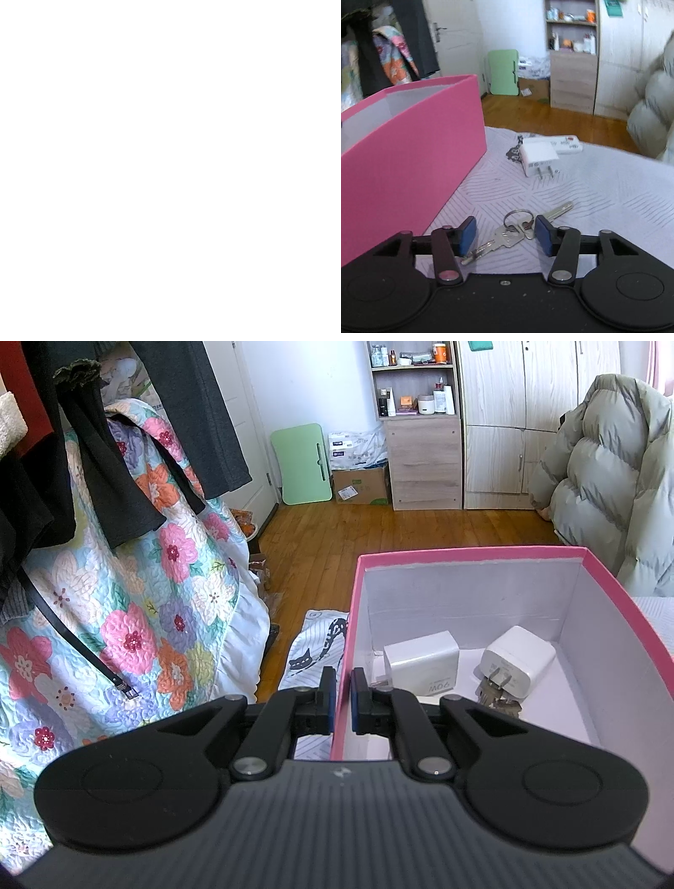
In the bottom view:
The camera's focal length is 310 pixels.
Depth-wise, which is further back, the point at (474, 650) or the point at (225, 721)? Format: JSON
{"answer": "point at (474, 650)"}
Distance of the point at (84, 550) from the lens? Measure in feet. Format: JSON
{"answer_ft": 1.4}
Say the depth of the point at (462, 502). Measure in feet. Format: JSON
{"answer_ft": 6.0}
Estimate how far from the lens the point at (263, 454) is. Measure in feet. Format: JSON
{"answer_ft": 6.7}
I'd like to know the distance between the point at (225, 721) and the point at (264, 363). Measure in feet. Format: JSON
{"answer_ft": 7.5}
